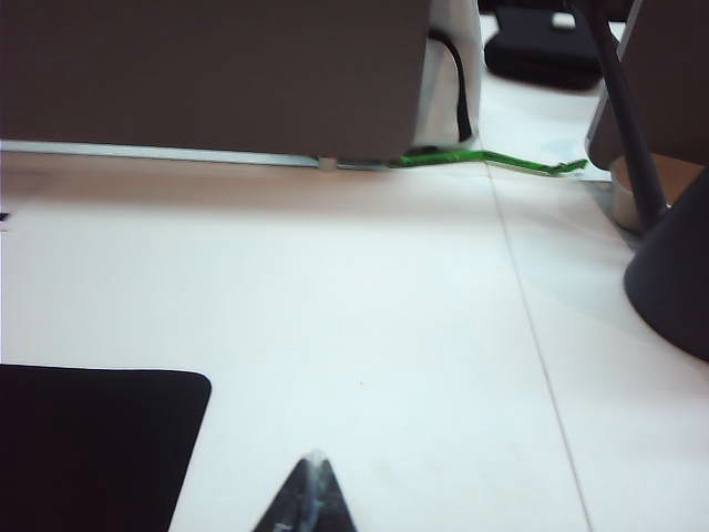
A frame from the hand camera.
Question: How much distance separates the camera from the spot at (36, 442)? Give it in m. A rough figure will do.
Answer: 0.33 m

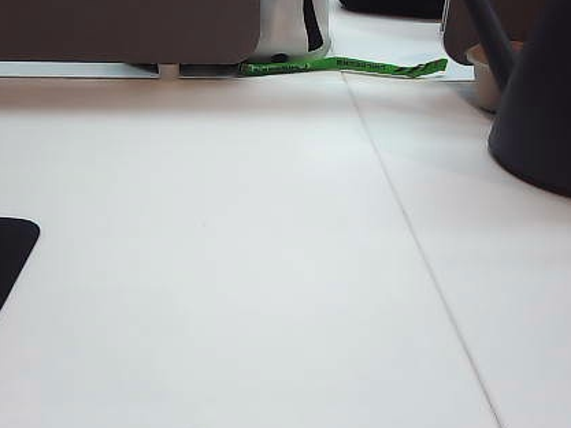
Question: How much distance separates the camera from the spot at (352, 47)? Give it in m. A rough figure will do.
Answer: 0.83 m

